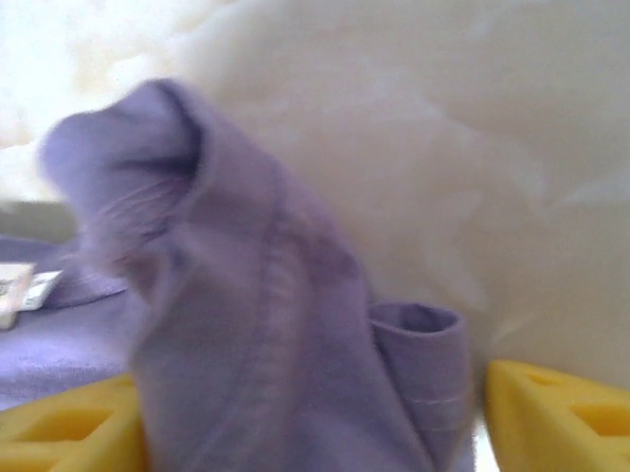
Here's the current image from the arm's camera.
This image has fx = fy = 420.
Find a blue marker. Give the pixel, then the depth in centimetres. not in the image
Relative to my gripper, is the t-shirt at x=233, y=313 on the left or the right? left
